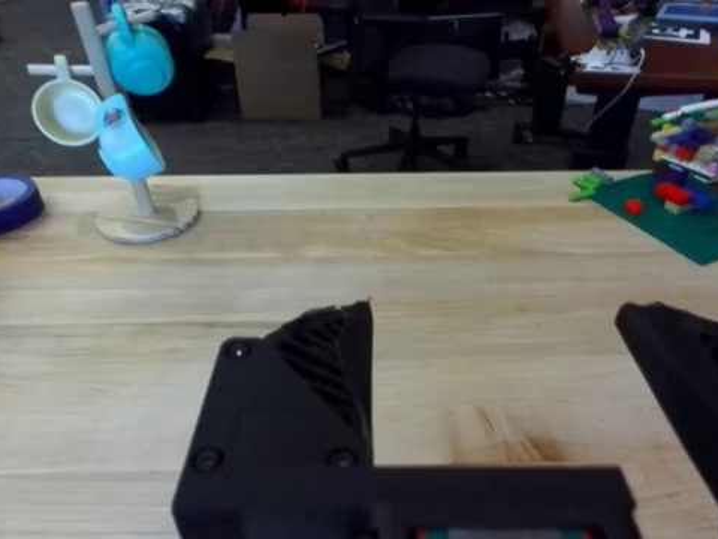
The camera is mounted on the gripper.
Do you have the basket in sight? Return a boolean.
false
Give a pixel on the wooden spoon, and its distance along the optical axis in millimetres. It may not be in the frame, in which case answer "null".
null
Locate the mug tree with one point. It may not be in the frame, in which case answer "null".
(144, 219)
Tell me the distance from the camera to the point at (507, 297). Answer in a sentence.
The camera is separated from the point at (507, 297) by 468 mm.
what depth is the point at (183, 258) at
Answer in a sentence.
From where the picture was taken, the point at (183, 258) is about 524 mm away.
